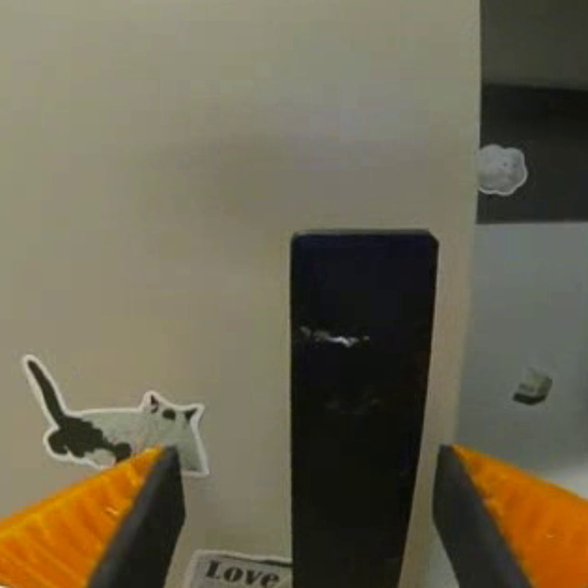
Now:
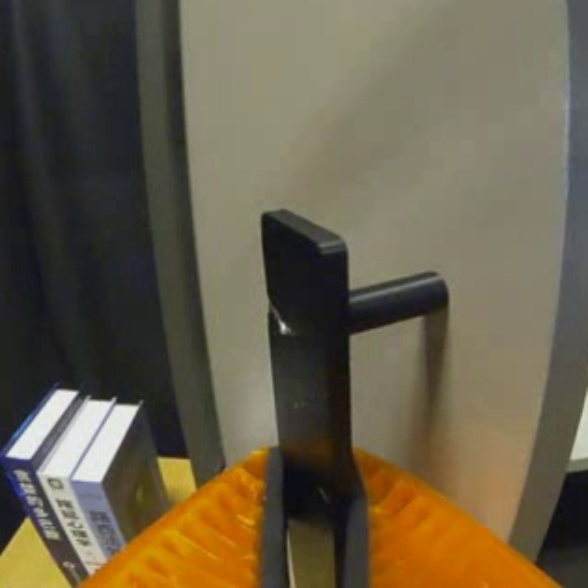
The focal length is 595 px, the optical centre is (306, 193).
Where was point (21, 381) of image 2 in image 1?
out of view
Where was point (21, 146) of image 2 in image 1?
out of view
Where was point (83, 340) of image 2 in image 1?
out of view
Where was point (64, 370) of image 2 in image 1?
out of view
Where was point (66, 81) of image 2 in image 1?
out of view
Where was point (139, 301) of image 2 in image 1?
out of view
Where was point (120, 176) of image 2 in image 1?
out of view
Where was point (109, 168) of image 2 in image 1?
out of view
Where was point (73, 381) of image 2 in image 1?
out of view
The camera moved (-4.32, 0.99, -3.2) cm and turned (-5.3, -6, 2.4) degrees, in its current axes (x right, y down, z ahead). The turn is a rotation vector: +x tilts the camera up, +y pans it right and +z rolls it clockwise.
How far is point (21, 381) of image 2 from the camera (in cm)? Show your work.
Match in image 1: out of view, so can't triangulate
Depth by eye ≈ 31.4 cm
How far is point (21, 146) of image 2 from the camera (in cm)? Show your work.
Match in image 1: out of view, so can't triangulate
Depth by eye ≈ 30.6 cm
